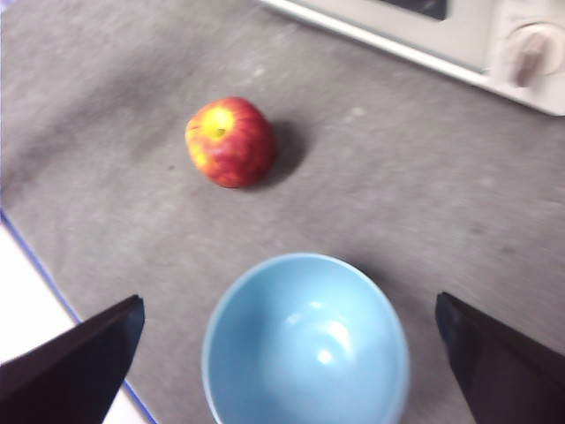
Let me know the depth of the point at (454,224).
297 mm

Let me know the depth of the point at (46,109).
496 mm

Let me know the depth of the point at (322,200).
336 mm

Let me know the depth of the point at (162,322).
328 mm

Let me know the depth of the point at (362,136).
353 mm

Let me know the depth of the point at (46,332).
355 mm

